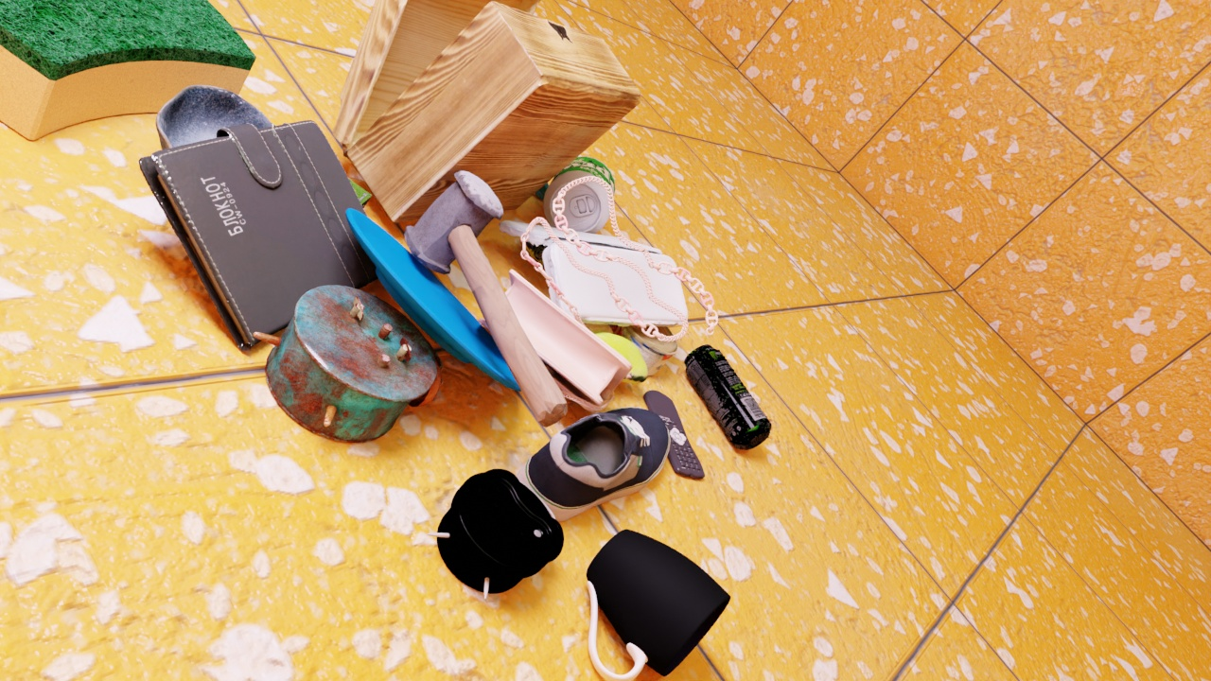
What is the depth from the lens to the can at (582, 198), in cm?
116.1
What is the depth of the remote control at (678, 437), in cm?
97.9
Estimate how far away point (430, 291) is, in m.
0.774
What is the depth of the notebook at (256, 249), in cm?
74.2
